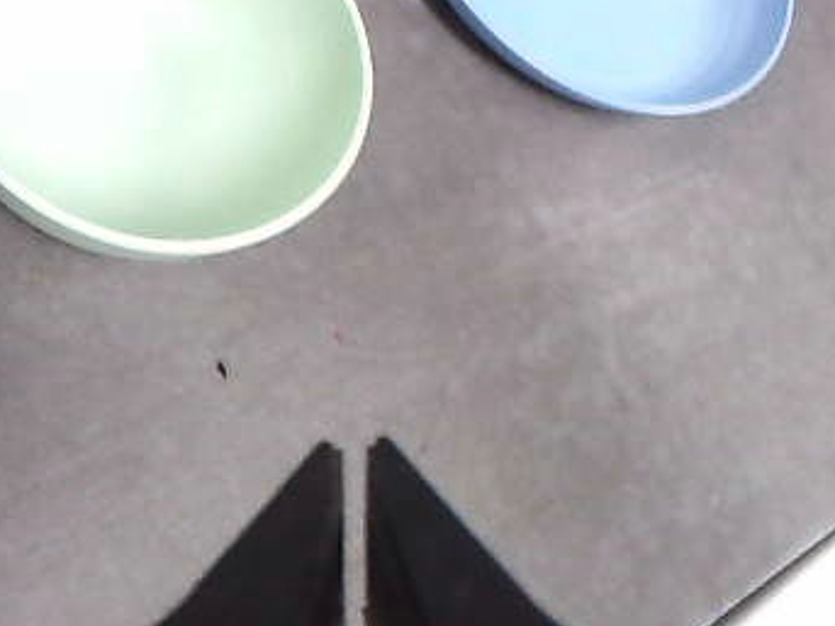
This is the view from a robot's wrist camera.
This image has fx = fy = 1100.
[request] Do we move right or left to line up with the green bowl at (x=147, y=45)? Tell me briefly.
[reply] To center on the green bowl at (x=147, y=45), the arm must translate left.
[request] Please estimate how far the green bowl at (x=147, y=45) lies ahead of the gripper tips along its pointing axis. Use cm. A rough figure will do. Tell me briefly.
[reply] The approach-axis offset between the TCP and the green bowl at (x=147, y=45) is 27 centimetres.
